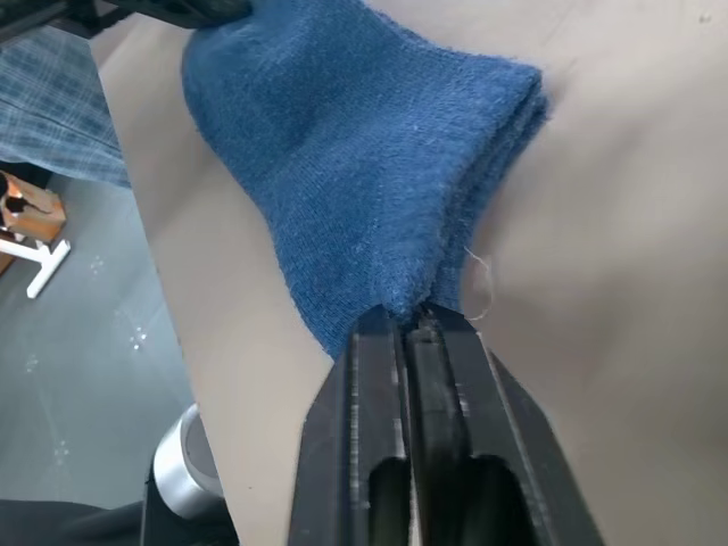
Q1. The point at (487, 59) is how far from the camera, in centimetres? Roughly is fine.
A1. 12

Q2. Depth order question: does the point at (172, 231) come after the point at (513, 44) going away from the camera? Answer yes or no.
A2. Yes

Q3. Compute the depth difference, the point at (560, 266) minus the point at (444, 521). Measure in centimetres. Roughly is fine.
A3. 5

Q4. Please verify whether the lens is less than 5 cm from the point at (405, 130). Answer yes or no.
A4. No

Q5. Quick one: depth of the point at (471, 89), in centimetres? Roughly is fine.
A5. 12

